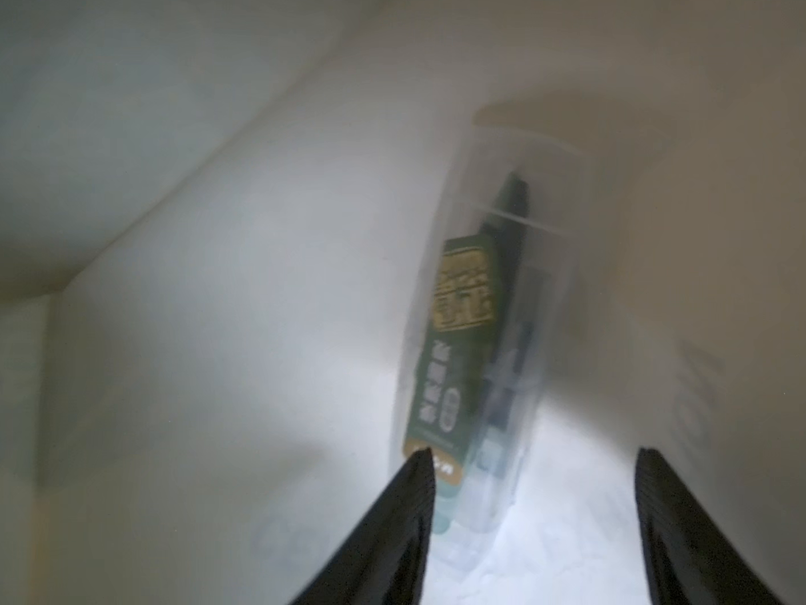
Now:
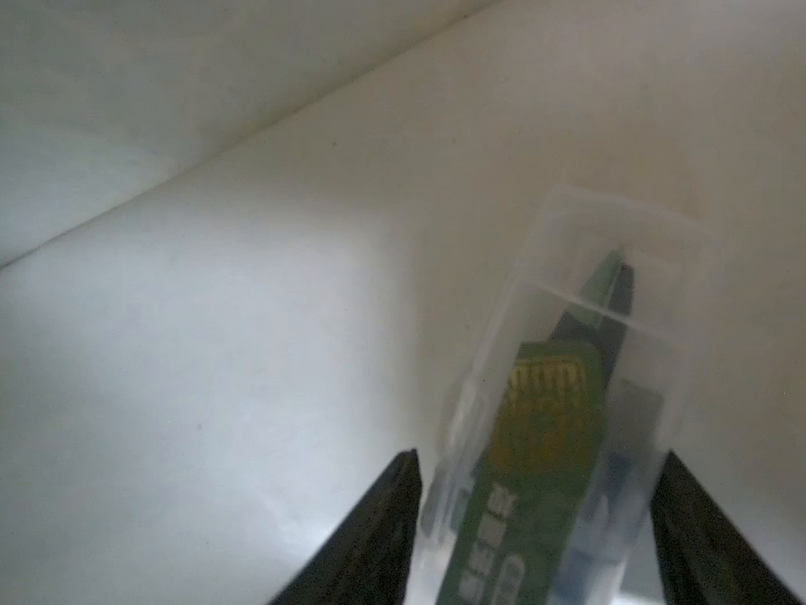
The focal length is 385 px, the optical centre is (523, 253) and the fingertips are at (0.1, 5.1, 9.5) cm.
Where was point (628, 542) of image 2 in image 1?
[544, 385]
